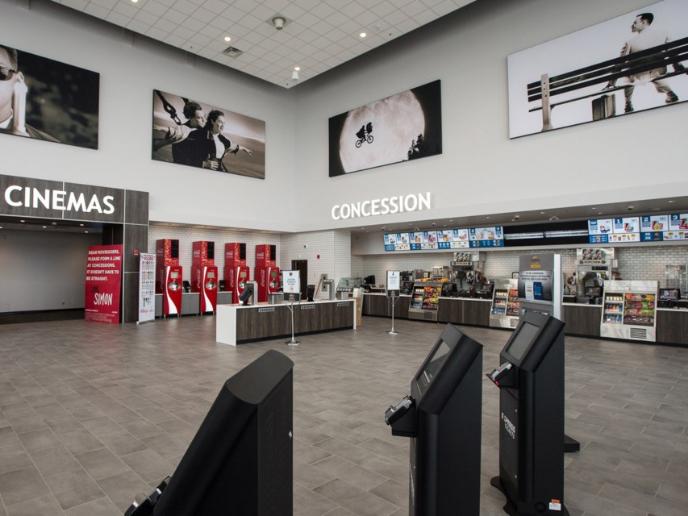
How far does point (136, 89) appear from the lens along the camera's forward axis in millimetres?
11923

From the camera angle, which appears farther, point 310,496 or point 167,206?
point 167,206

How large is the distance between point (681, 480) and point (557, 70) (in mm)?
8715

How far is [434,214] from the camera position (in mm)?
10817

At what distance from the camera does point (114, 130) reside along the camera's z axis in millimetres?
11454

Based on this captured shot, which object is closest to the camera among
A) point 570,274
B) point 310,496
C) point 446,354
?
point 446,354

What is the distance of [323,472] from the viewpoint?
2.91 m

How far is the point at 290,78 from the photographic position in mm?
13307

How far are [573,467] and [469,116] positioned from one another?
931cm

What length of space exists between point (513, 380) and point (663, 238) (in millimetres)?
8548

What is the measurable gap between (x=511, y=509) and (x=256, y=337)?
650 cm

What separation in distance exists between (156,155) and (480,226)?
9741mm

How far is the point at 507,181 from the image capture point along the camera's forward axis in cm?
971

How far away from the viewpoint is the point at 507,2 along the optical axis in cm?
981

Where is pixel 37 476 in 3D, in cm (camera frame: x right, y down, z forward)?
(-214, 153, 288)

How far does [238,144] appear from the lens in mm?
14153

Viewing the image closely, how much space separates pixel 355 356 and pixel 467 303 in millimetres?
5075

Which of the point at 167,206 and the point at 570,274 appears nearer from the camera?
the point at 570,274

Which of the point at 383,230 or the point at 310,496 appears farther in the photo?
the point at 383,230

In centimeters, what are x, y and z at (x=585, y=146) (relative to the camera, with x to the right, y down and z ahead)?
(514, -237, 848)

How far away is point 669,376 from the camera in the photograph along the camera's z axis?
18.0 ft

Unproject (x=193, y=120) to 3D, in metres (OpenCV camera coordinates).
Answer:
(-4.82, -4.40, 13.06)

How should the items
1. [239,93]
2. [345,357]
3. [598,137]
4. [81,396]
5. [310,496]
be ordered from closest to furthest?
[310,496] → [81,396] → [345,357] → [598,137] → [239,93]
